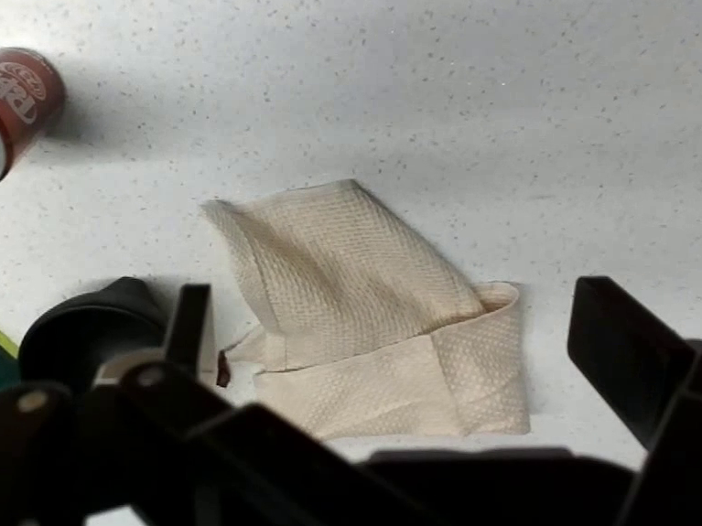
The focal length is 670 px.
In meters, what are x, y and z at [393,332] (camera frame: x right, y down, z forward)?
(0.029, 0.051, 0.499)

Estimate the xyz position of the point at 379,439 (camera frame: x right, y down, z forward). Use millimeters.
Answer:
(22, 144, 561)

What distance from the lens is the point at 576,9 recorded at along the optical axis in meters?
0.41

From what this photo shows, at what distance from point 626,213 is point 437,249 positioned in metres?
0.13

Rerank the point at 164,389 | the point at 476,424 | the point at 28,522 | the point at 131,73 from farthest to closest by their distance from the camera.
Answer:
the point at 476,424
the point at 131,73
the point at 164,389
the point at 28,522

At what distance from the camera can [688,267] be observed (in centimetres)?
51.4

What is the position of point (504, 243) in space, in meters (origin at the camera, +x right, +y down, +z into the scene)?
(0.107, -0.014, 0.491)

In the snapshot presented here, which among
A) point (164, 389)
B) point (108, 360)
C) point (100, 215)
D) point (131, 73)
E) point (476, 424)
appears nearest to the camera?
point (164, 389)

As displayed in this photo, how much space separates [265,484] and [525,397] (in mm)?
506

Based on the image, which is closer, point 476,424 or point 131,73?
point 131,73

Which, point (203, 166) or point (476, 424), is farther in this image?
point (476, 424)

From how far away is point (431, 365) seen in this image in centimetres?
50.9

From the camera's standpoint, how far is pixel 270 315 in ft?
1.56

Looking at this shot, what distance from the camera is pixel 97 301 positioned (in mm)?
434

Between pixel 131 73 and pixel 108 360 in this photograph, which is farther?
pixel 108 360

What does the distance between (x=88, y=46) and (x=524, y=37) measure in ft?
0.88

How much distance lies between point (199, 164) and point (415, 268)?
168 millimetres

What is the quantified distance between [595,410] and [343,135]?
31.6 centimetres

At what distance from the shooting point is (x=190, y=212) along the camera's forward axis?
45.9cm

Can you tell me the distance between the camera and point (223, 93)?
1.377 ft

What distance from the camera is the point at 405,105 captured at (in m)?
0.43

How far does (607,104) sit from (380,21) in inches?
6.11

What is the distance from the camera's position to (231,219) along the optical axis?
0.46m
